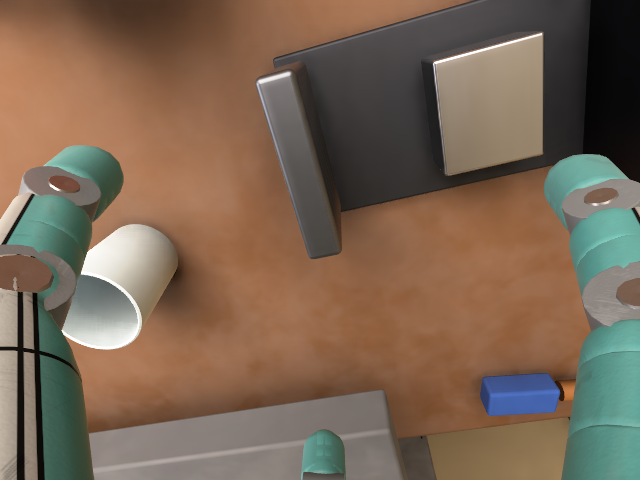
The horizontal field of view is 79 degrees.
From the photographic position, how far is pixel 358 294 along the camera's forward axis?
0.291m

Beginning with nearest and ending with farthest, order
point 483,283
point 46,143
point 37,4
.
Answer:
point 37,4
point 46,143
point 483,283

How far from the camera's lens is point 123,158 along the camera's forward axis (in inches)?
9.78

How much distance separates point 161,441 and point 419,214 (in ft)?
0.805

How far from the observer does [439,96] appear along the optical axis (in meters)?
0.192

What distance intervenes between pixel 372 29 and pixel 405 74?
3.0 centimetres

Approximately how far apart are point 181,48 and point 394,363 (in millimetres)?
274

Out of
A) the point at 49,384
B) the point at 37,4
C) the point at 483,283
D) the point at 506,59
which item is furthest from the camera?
the point at 483,283

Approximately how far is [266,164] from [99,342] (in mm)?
150

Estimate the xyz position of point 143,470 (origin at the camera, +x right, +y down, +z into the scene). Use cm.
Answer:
(-12.3, 16.1, 27.0)

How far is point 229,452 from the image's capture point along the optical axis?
258 mm

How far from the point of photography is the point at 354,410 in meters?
0.261

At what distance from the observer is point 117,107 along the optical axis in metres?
0.234

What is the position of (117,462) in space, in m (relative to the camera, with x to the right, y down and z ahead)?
(-0.144, 0.158, 0.273)

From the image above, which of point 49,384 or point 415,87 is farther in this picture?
point 415,87

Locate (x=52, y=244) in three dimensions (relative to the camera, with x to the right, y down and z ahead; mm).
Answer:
(-53, 1, 76)

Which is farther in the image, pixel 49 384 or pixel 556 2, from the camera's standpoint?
pixel 556 2

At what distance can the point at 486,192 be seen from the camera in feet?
0.821

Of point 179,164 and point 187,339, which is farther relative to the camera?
point 187,339

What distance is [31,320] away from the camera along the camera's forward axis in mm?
61

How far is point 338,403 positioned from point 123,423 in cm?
23.4

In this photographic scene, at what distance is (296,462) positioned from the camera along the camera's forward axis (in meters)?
0.259
